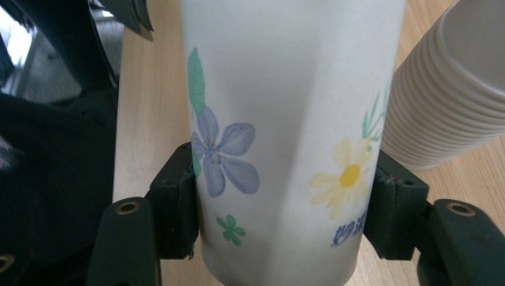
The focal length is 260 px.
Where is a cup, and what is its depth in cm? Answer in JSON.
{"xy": [290, 67], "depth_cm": 5.0}
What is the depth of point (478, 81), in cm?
12.0
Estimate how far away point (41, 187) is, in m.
0.242
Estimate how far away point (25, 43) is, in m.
1.105
